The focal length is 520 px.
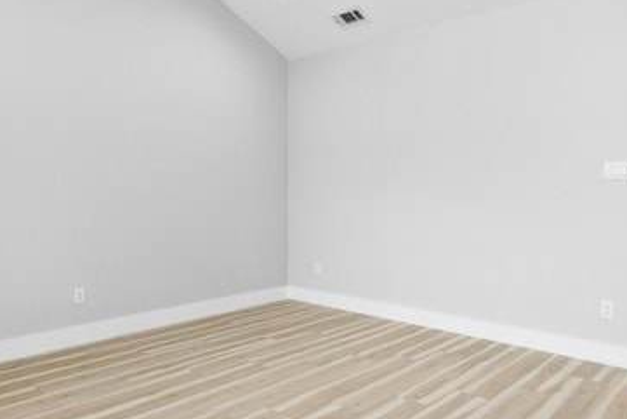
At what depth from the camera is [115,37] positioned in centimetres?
431

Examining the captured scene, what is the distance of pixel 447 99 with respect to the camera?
4313mm

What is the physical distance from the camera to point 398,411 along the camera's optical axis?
112 inches

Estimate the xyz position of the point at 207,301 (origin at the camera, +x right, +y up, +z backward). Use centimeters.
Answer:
(-98, -85, -501)

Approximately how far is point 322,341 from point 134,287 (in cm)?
164

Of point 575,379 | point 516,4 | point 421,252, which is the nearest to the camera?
point 575,379

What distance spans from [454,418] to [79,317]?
9.61 feet

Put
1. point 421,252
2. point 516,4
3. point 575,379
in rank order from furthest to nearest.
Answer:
1. point 421,252
2. point 516,4
3. point 575,379

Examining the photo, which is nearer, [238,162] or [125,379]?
[125,379]

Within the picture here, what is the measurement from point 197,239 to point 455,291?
2368 millimetres

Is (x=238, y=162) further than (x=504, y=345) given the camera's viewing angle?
Yes

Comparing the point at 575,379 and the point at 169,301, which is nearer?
the point at 575,379

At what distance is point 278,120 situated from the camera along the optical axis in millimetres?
5615

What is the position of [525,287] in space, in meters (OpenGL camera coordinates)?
(1.60, -0.58, -3.86)

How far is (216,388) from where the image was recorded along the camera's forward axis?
3.23 metres

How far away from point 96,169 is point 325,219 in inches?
87.2

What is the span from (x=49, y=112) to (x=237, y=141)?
5.69 feet

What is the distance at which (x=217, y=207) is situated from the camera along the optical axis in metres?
5.07

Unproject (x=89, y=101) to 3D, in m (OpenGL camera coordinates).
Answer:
(-1.75, 0.85, -4.17)

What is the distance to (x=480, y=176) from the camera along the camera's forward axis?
13.5 ft

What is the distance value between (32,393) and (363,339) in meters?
2.26

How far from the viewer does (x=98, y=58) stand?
4210 mm

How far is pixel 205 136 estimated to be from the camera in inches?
195
